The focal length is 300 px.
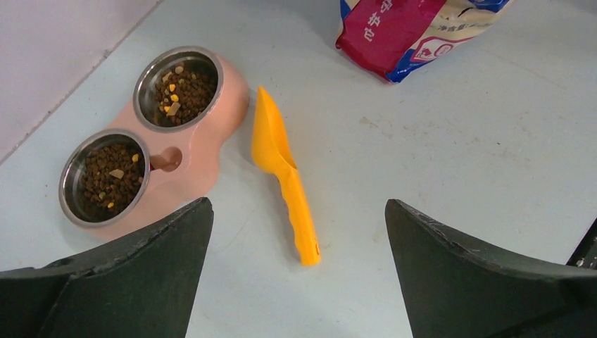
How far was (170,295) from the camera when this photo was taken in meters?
0.105

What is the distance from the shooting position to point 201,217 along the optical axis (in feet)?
0.451

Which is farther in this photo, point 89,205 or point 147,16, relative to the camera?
point 147,16

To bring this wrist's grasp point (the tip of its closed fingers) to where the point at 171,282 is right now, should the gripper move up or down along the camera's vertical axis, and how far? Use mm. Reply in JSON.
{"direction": "down", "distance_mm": 22}

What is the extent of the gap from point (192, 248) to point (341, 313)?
262mm

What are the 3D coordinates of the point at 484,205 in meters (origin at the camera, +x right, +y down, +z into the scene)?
(0.209, 0.040, 0.342)

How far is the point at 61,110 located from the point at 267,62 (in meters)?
0.368

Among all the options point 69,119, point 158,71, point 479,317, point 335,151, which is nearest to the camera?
point 479,317

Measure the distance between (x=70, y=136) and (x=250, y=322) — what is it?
0.421 m

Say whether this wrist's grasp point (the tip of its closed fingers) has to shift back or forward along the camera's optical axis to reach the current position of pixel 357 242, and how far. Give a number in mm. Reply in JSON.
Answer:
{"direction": "forward", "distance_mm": 206}

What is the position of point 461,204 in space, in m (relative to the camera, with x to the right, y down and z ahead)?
(0.185, 0.040, 0.347)

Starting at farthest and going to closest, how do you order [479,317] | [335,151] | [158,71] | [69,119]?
[69,119] > [158,71] > [335,151] > [479,317]

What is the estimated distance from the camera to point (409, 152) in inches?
14.83

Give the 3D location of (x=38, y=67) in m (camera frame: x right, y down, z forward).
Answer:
(-0.420, -0.163, 0.480)

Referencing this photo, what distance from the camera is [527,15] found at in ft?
1.321

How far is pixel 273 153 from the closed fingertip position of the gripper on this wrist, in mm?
209

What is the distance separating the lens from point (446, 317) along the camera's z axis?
0.088 meters

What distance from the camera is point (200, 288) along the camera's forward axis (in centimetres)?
37.3

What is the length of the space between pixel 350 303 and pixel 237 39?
1.368 ft

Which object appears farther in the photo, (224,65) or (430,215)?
(224,65)

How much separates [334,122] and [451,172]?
0.521ft

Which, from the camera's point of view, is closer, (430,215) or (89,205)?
(430,215)

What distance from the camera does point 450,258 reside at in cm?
8.5

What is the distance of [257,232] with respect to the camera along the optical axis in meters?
0.381

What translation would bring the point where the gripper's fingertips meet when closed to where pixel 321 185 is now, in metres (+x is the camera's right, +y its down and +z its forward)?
(0.029, 0.002, 0.235)

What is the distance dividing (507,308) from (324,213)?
313 millimetres

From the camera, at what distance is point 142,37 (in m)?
0.527
